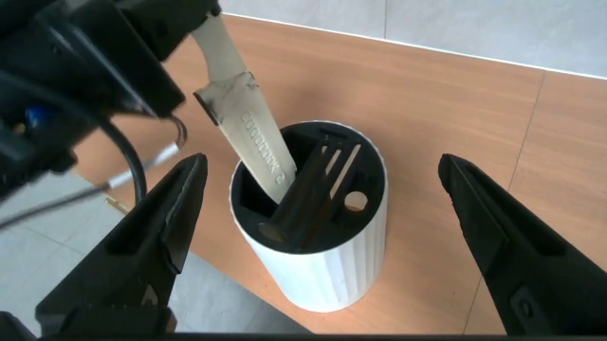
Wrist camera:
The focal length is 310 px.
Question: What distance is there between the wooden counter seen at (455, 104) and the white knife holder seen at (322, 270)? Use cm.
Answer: 44.6 centimetres

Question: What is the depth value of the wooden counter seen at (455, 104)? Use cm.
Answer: 57.2 centimetres

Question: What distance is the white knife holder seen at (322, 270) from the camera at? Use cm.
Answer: 28.6 centimetres

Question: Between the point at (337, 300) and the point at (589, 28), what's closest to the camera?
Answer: the point at (337, 300)

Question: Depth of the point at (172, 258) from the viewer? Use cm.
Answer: 8.5 centimetres

